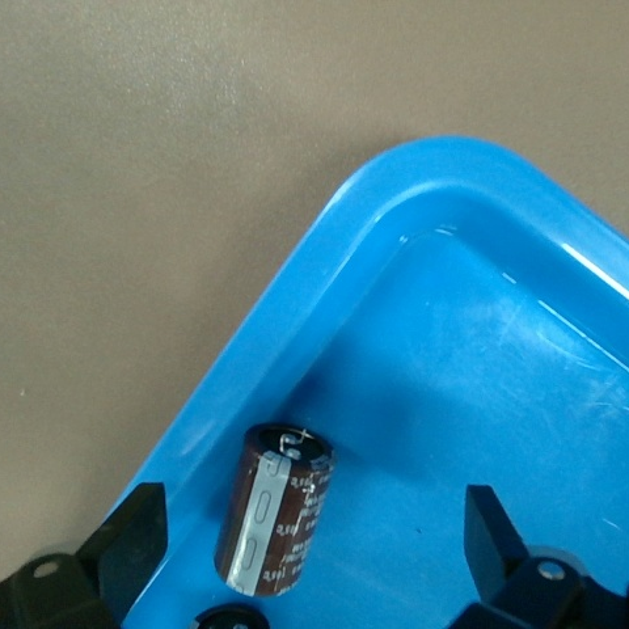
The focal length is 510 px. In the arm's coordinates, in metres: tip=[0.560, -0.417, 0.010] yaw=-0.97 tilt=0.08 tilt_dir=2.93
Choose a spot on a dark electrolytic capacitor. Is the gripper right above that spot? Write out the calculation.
Dark electrolytic capacitor: pixel (286, 464)
Where the gripper would land: (315, 512)
Gap right in the picture: about -0.006 m
Gap up in the picture: about 0.023 m
Picture right, in the arm's axes = (cos(yaw), sin(yaw)) = (cos(-0.97), sin(-0.97)) = (0.565, -0.825)
Picture up, in the arm's axes = (-sin(yaw), cos(yaw)) = (0.825, 0.565)
Move = gap right * picture right + gap up * picture up = -0.006 * (0.565, -0.825) + 0.023 * (0.825, 0.565) = (0.016, 0.018) m
Target = tip + move = (0.560, -0.417) + (0.016, 0.018) = (0.576, -0.399) m
Distance to move = sqrt(0.016^2 + 0.018^2) = 0.024 m
Lined up (within 0.02 m)? 0.024 >= 0.02, so no
